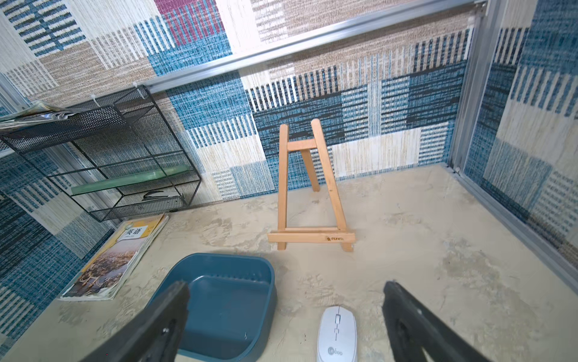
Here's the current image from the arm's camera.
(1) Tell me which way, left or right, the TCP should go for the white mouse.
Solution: right
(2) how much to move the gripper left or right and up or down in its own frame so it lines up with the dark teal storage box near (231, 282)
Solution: 12.5 cm left and 31.3 cm down
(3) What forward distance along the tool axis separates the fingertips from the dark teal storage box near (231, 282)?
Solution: 25.2 cm
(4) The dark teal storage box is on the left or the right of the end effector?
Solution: left
